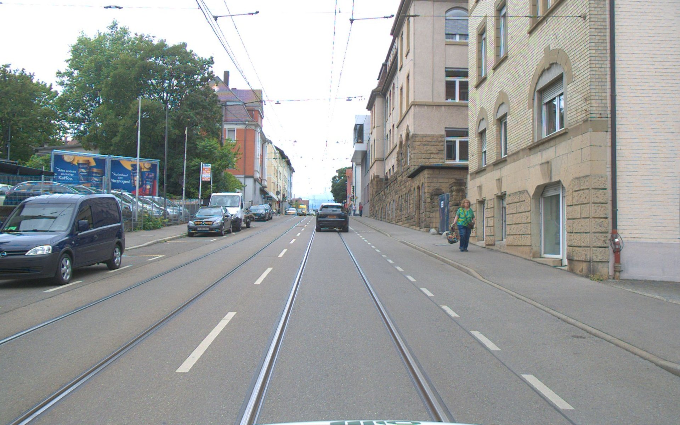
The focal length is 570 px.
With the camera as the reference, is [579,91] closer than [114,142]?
Yes

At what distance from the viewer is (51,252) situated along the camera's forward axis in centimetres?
1069

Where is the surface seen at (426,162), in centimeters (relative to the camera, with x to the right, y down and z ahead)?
(548, -297, 3842)

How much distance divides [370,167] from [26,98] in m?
40.3

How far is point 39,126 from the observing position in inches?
2470

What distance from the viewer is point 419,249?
70.2ft

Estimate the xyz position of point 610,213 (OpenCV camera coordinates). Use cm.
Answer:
(588, 10, 1267)

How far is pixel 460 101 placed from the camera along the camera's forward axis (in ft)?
128

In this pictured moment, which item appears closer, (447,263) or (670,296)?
(670,296)

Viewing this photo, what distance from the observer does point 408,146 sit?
41.7m

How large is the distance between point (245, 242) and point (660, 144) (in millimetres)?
16099

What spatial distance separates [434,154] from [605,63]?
2562 cm

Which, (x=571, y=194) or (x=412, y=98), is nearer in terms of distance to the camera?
(x=571, y=194)

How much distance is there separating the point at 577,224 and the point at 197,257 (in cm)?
1052

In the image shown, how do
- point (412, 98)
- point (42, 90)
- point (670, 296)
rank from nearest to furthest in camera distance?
1. point (670, 296)
2. point (412, 98)
3. point (42, 90)

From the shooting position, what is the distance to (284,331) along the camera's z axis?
738cm

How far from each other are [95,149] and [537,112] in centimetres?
4501

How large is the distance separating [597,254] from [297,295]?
6860 millimetres

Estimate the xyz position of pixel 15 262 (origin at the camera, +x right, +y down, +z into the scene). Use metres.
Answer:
(-5.97, 0.91, 10.33)

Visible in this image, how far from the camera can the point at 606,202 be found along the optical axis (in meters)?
12.7

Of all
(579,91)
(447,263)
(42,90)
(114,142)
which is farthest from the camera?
(42,90)

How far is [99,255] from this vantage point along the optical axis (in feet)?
41.4

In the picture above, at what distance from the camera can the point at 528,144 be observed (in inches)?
660
